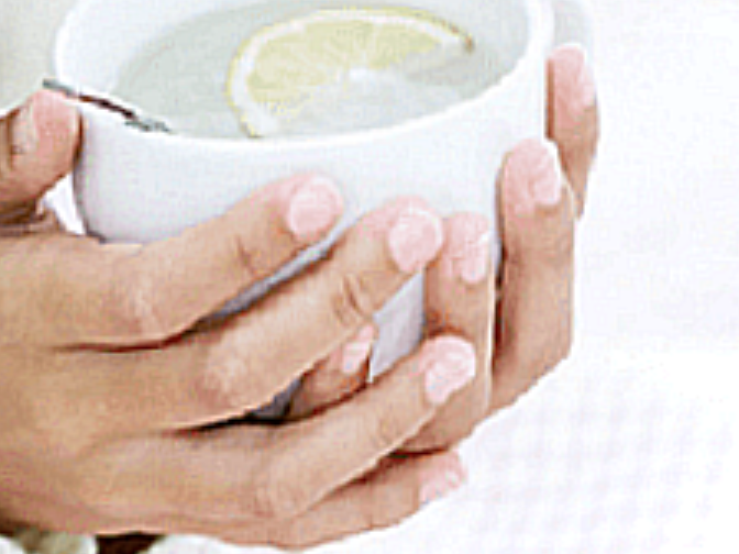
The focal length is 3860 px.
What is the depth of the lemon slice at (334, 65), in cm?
87.9
